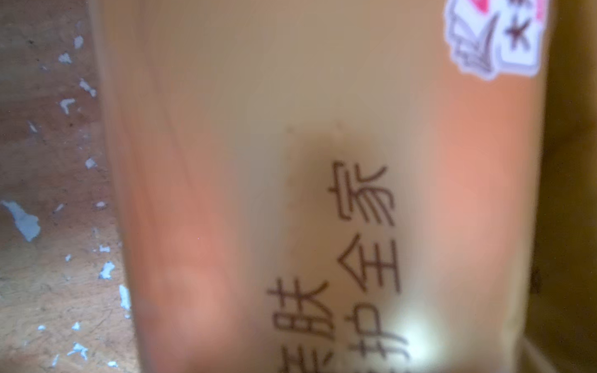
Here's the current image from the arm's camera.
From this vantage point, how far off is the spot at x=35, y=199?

The camera is 13.0 centimeters from the spot at x=35, y=199.

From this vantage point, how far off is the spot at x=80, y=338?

The camera is 13.2 centimeters from the spot at x=80, y=338.

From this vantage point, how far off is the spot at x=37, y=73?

The camera is 12.7 centimeters from the spot at x=37, y=73.

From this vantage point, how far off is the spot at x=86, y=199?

The camera is 12.8 centimeters from the spot at x=86, y=199.

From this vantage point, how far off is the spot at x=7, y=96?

The camera is 12.8 centimeters from the spot at x=7, y=96.

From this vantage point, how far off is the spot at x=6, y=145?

The camera is 13.0 centimeters from the spot at x=6, y=145.

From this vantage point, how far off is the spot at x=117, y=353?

About 13.1 centimeters.

